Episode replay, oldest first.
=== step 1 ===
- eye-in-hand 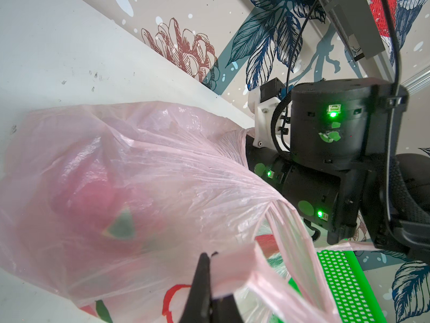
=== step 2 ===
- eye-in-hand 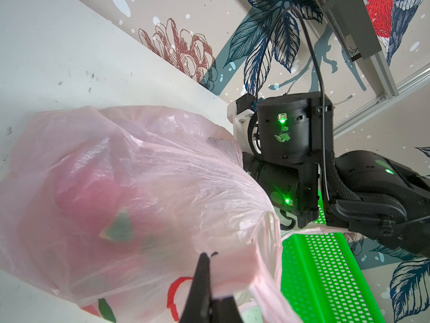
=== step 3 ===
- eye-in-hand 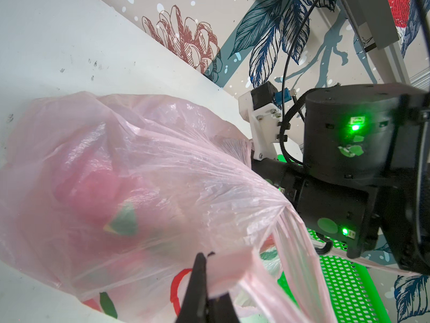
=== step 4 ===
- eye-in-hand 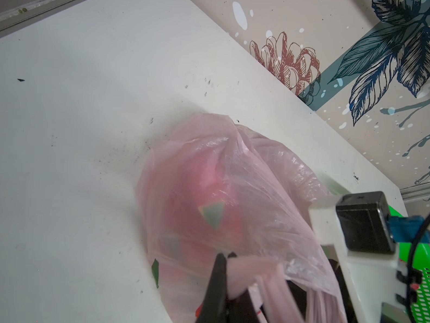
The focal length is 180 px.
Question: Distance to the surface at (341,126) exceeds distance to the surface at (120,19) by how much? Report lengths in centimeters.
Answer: 29.2 cm.

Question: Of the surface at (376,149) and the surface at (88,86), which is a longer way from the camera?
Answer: The surface at (376,149).

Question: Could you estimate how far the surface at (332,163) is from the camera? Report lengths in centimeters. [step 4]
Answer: 52.7 cm.

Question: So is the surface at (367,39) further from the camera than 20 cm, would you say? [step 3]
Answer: Yes.

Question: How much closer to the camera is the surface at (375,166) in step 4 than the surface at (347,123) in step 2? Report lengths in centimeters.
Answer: 14.8 cm.

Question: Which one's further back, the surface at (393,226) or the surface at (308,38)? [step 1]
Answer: The surface at (308,38).

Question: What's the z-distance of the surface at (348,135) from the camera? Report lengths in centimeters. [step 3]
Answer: 12.4 cm.

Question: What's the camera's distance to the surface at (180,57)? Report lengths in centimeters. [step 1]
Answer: 54.9 cm.

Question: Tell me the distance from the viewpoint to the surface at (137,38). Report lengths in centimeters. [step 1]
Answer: 49.2 cm.

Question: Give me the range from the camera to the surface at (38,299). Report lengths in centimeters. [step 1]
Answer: 16.2 cm.

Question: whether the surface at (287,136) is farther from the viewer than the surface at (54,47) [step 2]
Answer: No.

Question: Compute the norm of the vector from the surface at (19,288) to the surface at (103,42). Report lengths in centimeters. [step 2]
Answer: 42.5 cm.

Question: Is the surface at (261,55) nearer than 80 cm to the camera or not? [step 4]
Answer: Yes.

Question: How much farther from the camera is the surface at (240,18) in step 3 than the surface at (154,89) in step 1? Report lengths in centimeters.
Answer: 7.8 cm.

